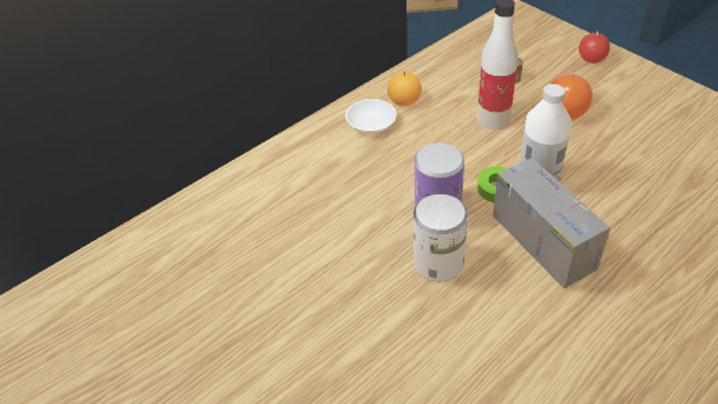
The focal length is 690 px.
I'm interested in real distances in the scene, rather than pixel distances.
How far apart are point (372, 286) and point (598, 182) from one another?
41.8cm

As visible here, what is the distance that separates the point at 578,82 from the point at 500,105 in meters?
0.14

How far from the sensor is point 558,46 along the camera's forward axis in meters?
1.37

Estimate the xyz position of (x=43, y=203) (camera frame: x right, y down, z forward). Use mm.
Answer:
(-600, 3, 1404)

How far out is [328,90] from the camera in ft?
5.87

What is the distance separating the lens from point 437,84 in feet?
4.28

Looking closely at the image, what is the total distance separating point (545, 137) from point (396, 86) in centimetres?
32.7

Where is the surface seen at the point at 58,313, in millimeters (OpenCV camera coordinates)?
(-404, 152, 986)

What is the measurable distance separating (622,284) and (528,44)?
2.024ft

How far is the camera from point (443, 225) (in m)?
0.90

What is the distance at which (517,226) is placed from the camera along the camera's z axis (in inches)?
39.42

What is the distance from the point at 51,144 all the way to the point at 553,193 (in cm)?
93.2

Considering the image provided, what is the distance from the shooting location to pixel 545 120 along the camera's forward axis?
0.99 meters

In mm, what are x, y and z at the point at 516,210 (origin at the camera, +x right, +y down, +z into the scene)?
(230, 12, 986)

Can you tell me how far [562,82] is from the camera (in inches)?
46.02

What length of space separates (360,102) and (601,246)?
51.6 cm

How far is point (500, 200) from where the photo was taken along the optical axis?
1.01 metres

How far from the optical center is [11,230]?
1388mm
